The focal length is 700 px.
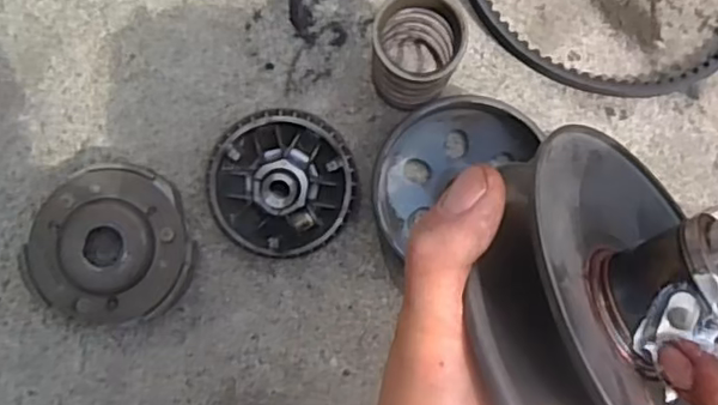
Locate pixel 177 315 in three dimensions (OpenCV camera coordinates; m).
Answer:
(-0.129, 0.081, 0.519)

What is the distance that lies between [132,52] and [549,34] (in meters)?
0.315

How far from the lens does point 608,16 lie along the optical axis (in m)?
0.521

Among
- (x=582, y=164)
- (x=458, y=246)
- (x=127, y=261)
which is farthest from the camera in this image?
(x=127, y=261)

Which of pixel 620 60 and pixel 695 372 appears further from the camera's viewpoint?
pixel 620 60

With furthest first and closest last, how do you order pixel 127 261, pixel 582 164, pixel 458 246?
pixel 127 261
pixel 582 164
pixel 458 246

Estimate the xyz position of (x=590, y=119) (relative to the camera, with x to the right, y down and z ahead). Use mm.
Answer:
(177, -64, 524)

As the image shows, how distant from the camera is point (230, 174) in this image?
0.505 meters

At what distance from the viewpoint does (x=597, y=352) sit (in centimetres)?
21.7

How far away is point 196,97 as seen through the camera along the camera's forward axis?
526mm

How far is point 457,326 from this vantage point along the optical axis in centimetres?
22.4

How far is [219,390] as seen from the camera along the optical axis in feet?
1.706

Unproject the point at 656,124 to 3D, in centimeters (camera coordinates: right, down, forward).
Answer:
(22.8, -6.0, 52.2)

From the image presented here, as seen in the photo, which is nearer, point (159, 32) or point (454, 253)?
point (454, 253)

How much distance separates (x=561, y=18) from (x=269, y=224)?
0.270 meters

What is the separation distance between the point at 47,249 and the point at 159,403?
13.3 centimetres

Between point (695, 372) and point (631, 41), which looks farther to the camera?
point (631, 41)

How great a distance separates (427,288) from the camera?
22.1 centimetres

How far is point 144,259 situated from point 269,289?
0.296 feet

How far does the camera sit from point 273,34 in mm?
526

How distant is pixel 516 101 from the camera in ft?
1.717

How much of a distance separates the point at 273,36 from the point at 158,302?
8.19 inches

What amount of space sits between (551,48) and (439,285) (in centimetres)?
35.8
